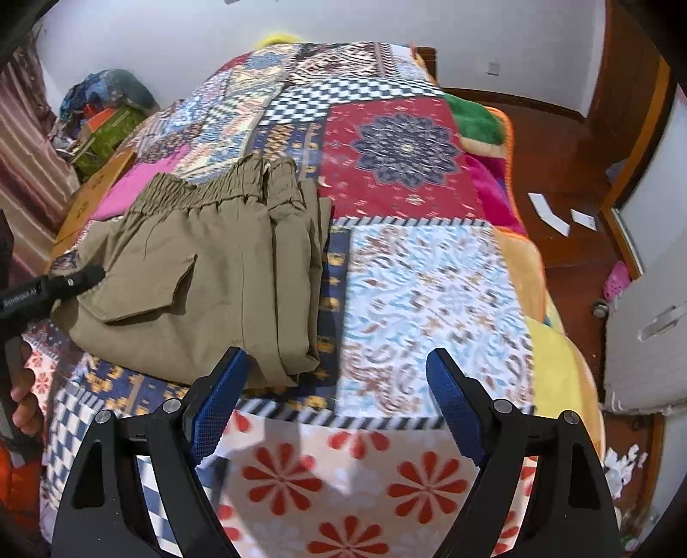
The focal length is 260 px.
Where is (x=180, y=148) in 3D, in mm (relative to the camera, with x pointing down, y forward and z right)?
(-279, 421, -319)

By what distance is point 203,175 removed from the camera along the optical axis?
27.7cm

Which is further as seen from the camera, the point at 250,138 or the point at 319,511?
the point at 250,138

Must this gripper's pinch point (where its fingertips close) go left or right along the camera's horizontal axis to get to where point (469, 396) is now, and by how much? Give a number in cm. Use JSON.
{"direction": "right", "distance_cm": 4.3}

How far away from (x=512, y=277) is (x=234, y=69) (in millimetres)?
760

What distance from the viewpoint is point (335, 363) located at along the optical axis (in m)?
0.157

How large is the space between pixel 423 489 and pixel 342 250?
0.177 metres

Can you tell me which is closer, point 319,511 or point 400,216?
point 319,511

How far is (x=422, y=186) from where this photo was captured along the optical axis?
23.4 centimetres

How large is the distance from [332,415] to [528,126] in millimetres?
1770

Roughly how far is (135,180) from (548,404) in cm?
67.0

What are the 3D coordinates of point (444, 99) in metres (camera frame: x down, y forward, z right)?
(-0.247, 0.268, 0.143)

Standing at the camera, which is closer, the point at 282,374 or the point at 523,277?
the point at 282,374

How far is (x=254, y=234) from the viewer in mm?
149

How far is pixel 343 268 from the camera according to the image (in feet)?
0.654

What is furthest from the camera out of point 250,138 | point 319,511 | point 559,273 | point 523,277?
point 559,273

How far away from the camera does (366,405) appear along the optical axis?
5.43 inches

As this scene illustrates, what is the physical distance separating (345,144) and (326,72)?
0.261 metres

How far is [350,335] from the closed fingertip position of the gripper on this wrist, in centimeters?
4.0

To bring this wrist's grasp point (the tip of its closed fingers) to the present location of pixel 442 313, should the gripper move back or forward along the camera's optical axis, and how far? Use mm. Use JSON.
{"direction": "forward", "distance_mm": 31}

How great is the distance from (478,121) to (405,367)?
310 mm

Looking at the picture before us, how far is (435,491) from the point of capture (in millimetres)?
98

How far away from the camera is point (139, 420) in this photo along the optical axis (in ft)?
0.193

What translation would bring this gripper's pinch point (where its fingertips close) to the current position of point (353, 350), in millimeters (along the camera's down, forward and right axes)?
(4, 32, 9)

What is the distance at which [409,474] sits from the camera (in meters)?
0.107

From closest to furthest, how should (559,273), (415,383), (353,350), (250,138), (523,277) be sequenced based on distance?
(415,383) < (353,350) < (523,277) < (250,138) < (559,273)

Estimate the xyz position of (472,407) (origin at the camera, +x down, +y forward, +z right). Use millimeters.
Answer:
(38, 69, 43)
